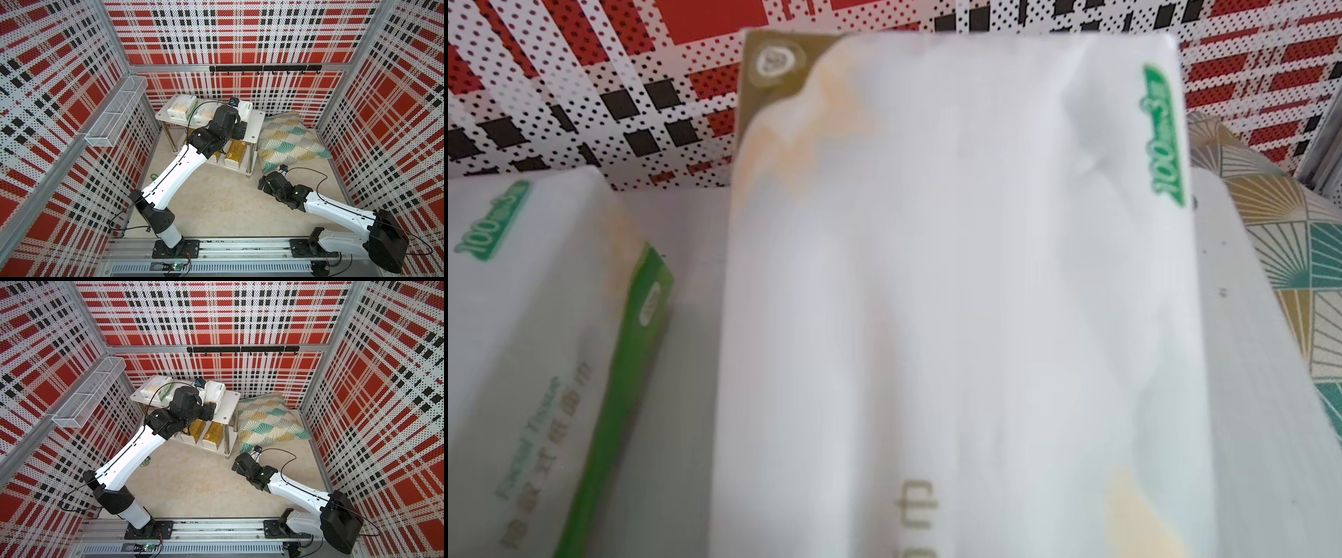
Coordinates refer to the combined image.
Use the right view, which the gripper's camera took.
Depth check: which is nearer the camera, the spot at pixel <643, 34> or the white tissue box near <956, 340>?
The white tissue box near <956, 340> is the nearer one.

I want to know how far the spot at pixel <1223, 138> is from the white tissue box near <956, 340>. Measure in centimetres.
I'd say 60.8 centimetres.

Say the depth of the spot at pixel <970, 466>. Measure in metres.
It's about 0.072 metres away.

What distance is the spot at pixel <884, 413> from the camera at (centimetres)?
Roughly 7.6 centimetres.

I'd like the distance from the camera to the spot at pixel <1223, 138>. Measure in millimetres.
Roughly 554 millimetres from the viewpoint.

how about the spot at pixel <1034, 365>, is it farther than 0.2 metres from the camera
No.

